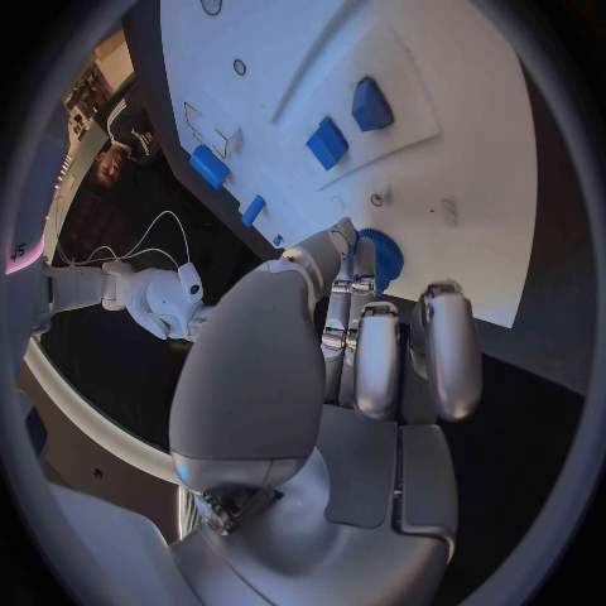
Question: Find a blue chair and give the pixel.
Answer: can't see any blue chair

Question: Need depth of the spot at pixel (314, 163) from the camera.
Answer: 121 mm

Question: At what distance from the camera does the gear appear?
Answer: 148 mm

